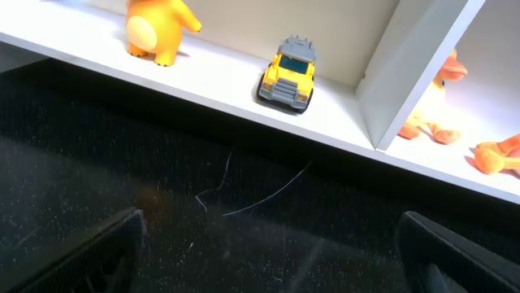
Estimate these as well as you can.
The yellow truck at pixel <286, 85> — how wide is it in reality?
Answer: Approximately 5.2 centimetres.
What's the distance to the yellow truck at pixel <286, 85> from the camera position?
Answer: Maybe 29.2 centimetres.
